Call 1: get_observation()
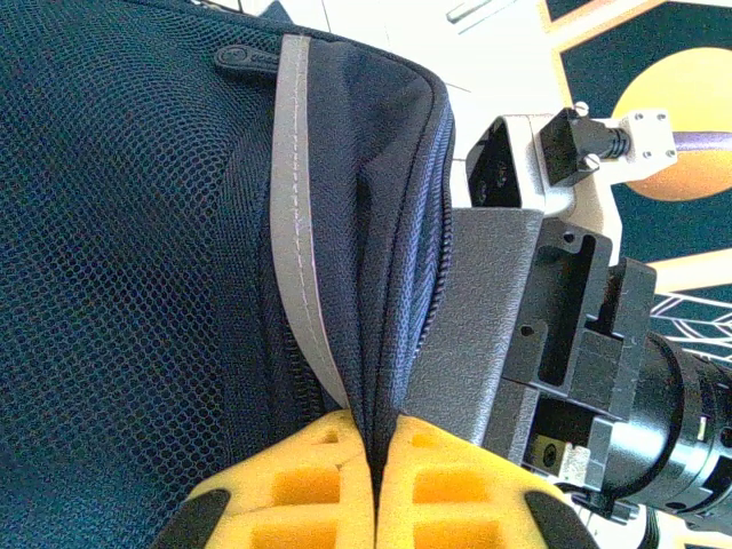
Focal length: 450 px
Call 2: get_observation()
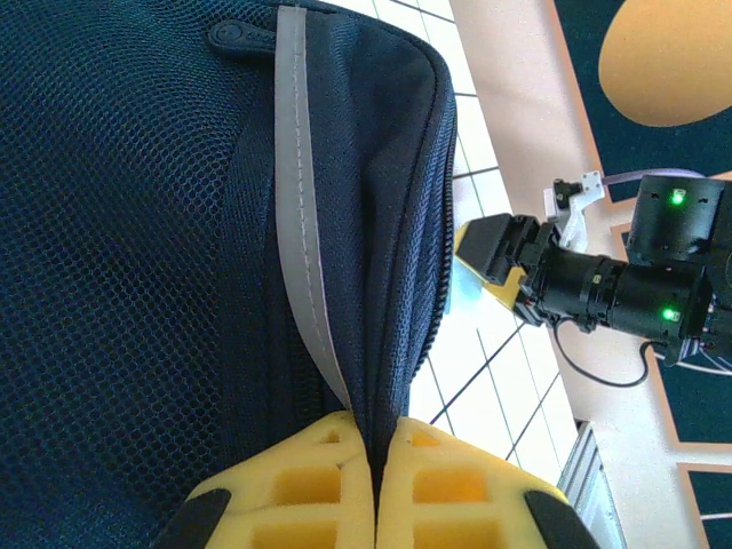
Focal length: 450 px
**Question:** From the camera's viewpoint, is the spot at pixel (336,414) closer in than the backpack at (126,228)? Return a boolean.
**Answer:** True

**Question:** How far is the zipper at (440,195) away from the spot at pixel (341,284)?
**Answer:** 0.031 m.

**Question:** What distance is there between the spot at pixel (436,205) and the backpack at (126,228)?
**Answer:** 0.082 m.

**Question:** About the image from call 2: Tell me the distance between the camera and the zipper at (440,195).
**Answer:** 0.103 m.

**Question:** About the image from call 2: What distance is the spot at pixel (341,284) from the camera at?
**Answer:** 0.096 m.

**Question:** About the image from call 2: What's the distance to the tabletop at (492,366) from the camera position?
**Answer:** 0.493 m.

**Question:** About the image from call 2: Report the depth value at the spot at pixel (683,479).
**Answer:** 0.637 m.

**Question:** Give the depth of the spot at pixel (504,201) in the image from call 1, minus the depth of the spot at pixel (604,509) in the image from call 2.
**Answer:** -0.503 m.

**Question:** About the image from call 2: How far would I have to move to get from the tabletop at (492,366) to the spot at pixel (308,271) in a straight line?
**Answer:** 0.436 m.

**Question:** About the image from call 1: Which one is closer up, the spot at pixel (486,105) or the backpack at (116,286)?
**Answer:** The backpack at (116,286).

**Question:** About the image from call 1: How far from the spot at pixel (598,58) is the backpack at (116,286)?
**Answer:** 0.669 m.

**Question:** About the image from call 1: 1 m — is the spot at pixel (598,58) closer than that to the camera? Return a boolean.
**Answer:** True

